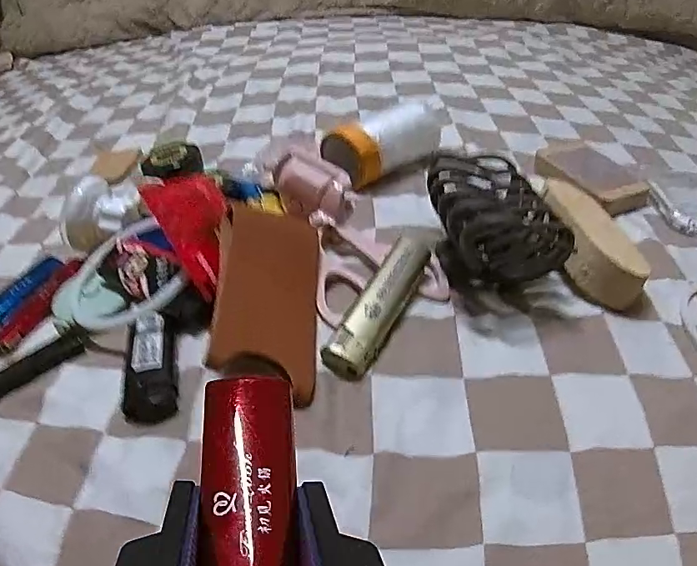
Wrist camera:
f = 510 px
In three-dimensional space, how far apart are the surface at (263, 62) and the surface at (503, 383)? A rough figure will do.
52 centimeters.
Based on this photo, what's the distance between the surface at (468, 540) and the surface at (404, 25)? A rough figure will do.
75 centimeters.
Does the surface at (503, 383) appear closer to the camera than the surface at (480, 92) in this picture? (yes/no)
Yes.
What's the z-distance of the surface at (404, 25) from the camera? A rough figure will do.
72 centimeters.
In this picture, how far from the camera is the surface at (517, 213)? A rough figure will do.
22 centimeters.
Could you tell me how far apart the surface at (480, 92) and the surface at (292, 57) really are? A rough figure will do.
24 centimeters.
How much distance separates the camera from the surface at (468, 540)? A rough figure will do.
15 centimeters.
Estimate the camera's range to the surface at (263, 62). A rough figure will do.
59 centimeters.
